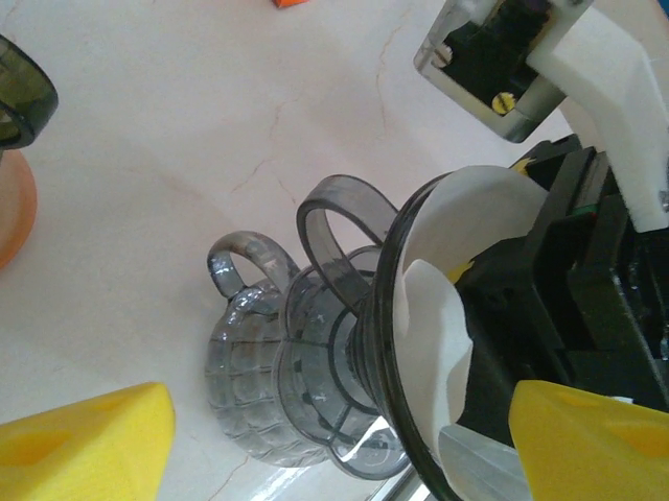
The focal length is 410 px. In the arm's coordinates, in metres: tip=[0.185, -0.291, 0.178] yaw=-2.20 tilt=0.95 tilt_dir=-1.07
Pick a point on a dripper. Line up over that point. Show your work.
Dripper: pixel (389, 273)
Going straight down, the gripper lands at: (190, 409)
Error right in the image ≈ 0.010 m
Error up in the image ≈ 0.029 m
Image right, in the arm's axes = (cos(yaw), sin(yaw)) = (cos(-2.20), sin(-2.20)) = (-0.589, -0.808)
Image up, in the arm's axes = (-sin(yaw), cos(yaw)) = (0.808, -0.589)
Move = error right * image right + error up * image up = 0.010 * (-0.589, -0.808) + 0.029 * (0.808, -0.589) = (0.018, -0.025) m
Goal = tip + move = (0.185, -0.291) + (0.018, -0.025) = (0.203, -0.316) m
Distance to move = sqrt(0.018^2 + (-0.025)^2) = 0.031 m
Already lined up (within 0.02 m)? 0.031 >= 0.02, so no
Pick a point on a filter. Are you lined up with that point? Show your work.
Filter: pixel (437, 313)
Going straight down, the gripper lands at: (190, 409)
Error right in the image ≈ 0.020 m
Error up in the image ≈ 0.020 m
Image right, in the arm's axes = (cos(yaw), sin(yaw)) = (cos(-2.20), sin(-2.20)) = (-0.589, -0.808)
Image up, in the arm's axes = (-sin(yaw), cos(yaw)) = (0.808, -0.589)
Move = error right * image right + error up * image up = 0.020 * (-0.589, -0.808) + 0.020 * (0.808, -0.589) = (0.004, -0.028) m
Goal = tip + move = (0.185, -0.291) + (0.004, -0.028) = (0.189, -0.319) m
Distance to move = sqrt(0.004^2 + (-0.028)^2) = 0.028 m
Lined up (within 0.02 m)? 0.028 >= 0.02, so no
